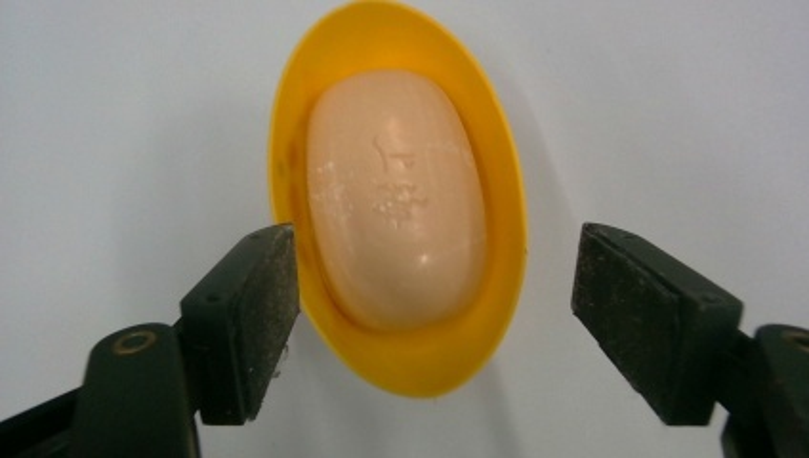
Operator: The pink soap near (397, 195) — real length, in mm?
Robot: 90 mm
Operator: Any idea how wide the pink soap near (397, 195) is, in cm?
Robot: 5.6 cm
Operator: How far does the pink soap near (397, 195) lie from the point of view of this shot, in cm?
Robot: 12.5 cm
